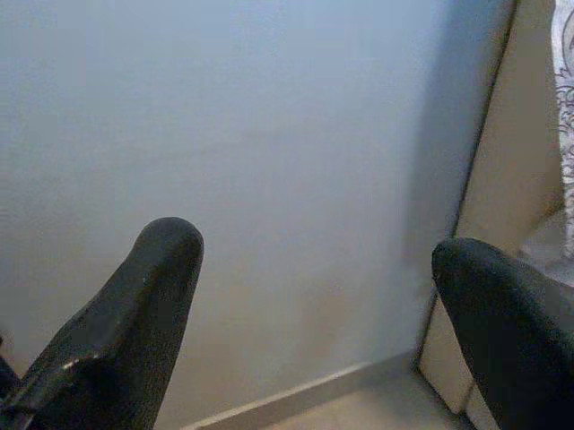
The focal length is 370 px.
How far away from the viewer does the surface at (491,252) sit?
1) 0.085 meters 2) 0.022 meters 3) 0.043 meters 4) 0.168 meters
1) 0.085 meters
Report the point-to-point distance between the surface at (491,252) and the surface at (32,219).
1) 0.220 meters 2) 0.487 meters 3) 0.327 meters
2) 0.487 meters
What's the camera's distance to the surface at (294,196)?
1) 0.262 meters 2) 0.533 meters
2) 0.533 meters
